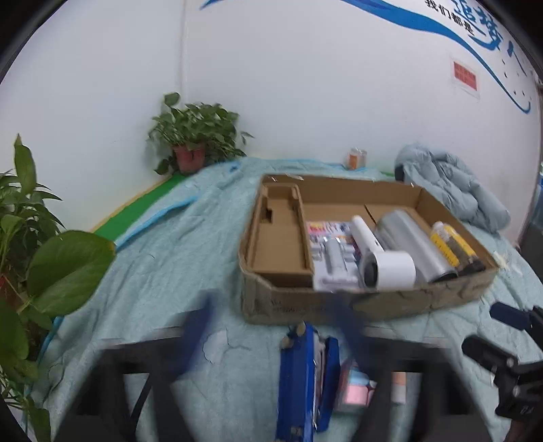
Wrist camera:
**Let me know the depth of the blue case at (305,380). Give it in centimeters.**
15.1 cm

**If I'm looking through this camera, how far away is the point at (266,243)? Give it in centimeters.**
32.0 cm

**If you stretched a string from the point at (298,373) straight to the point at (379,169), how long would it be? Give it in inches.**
44.2 in

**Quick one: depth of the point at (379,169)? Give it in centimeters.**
99.9 cm

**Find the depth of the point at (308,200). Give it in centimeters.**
53.8 cm

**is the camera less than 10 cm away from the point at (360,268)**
Nope

